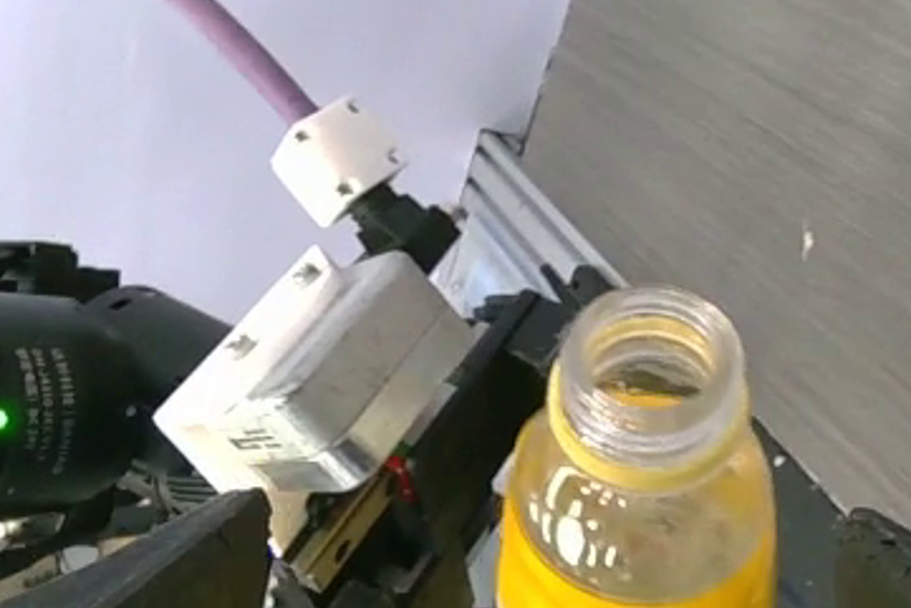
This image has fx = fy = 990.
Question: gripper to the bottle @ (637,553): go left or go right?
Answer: Right.

